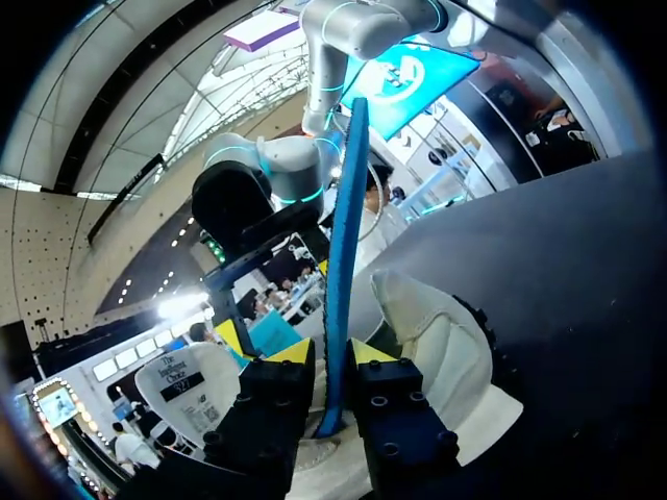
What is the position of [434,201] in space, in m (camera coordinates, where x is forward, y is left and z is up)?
(4.071, -2.097, 1.097)

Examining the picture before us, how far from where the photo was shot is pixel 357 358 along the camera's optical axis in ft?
0.287

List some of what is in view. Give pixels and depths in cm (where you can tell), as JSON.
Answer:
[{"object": "white shoe", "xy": [443, 355], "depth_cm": 8.7}, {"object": "insole", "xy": [344, 230]}]

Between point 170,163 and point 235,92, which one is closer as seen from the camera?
point 235,92

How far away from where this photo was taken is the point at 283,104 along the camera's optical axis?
501.2 cm

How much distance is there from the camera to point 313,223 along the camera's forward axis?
212 mm

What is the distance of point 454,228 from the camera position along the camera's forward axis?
1.464 ft

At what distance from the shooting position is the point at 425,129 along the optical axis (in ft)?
9.830

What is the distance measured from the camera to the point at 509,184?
134.0cm

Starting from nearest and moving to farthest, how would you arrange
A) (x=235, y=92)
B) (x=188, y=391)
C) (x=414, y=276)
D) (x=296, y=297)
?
1. (x=188, y=391)
2. (x=414, y=276)
3. (x=296, y=297)
4. (x=235, y=92)

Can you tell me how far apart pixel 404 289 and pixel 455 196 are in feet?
13.447

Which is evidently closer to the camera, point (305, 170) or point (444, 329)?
point (444, 329)

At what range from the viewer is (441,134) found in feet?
9.288

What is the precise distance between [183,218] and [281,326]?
6470 millimetres

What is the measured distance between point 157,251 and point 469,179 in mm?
7427

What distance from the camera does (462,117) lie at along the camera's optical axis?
50.67 inches

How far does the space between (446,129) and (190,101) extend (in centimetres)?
571.2

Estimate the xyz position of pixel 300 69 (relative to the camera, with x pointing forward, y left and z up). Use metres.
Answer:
(4.313, 0.823, 4.996)
